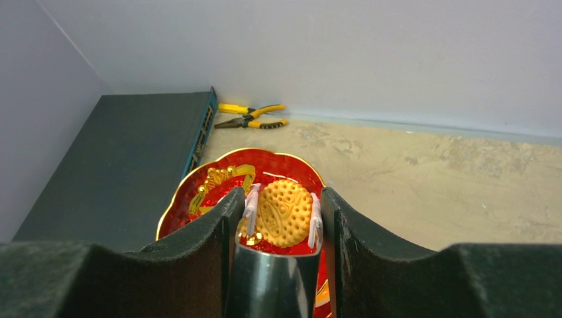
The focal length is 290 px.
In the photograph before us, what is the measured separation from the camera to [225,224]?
0.095 meters

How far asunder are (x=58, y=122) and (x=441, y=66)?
0.762 m

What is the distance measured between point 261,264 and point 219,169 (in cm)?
19.7

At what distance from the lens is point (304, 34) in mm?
499

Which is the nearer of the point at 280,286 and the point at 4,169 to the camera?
the point at 280,286

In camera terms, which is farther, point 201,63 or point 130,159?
point 201,63

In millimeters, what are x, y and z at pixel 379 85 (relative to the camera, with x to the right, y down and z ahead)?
(175, -148, 541)

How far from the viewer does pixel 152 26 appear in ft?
1.846

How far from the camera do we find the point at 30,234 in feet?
1.672

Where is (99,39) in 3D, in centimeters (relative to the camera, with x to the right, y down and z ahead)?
(-41.4, -27.5, 62.8)

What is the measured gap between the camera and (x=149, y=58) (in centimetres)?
63.5

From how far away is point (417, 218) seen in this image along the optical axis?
0.475 m

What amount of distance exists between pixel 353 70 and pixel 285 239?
1.559 feet

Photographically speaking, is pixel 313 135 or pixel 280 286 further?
pixel 313 135

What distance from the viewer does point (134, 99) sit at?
2.210 feet

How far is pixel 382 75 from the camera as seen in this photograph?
1.717ft

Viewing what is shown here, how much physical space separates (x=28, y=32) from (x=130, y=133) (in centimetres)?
26.3
